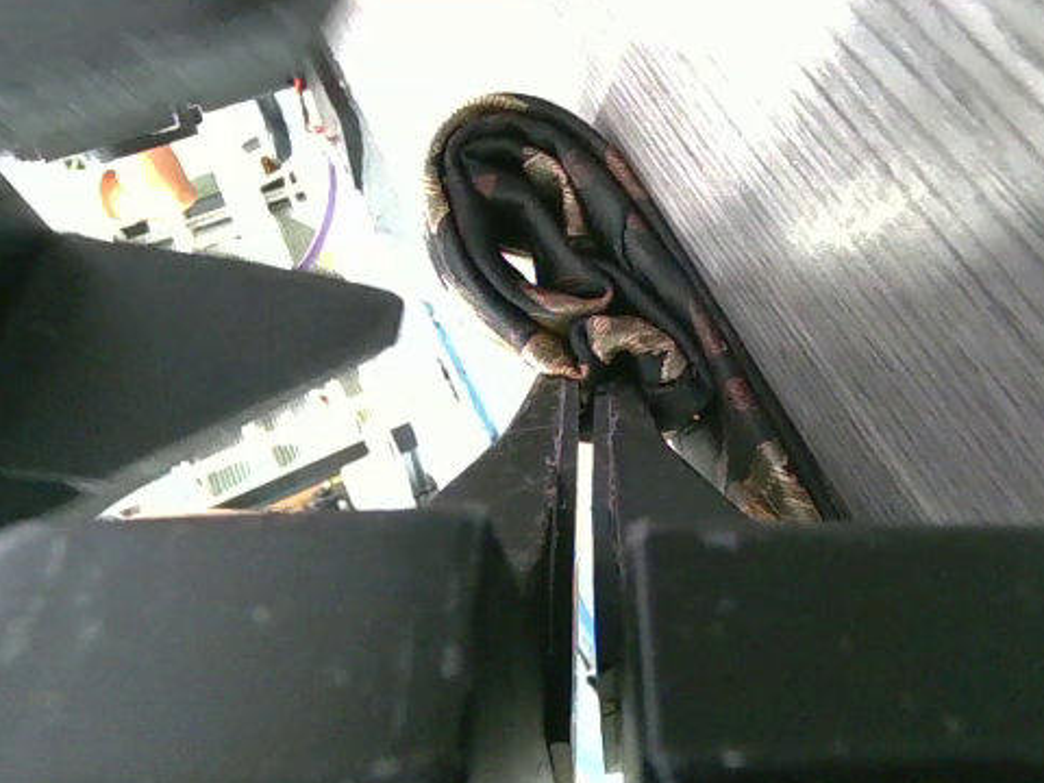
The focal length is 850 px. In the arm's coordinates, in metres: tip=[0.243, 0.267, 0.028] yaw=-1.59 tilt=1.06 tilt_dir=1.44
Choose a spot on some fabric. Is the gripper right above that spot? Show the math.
Fabric: at (523, 179)
Going straight down, the gripper lands at: (683, 350)
Offset right in the picture ≈ -0.028 m
Offset up in the picture ≈ 0.027 m
Picture right, in the arm's axes = (cos(yaw), sin(yaw)) = (cos(-1.59), sin(-1.59)) = (-0.019, -1.000)
Picture up, in the arm's axes = (-sin(yaw), cos(yaw)) = (1.000, -0.019)
Move = offset right × picture right + offset up × picture up = -0.028 × (-0.019, -1.000) + 0.027 × (1.000, -0.019) = (0.028, 0.027) m
Goal = tip + move = (0.243, 0.267) + (0.028, 0.027) = (0.271, 0.294) m
Length of the move = √(0.028² + 0.027²) = 0.039 m
Lined up (within 0.02 m)? 0.039 ≥ 0.02, so no
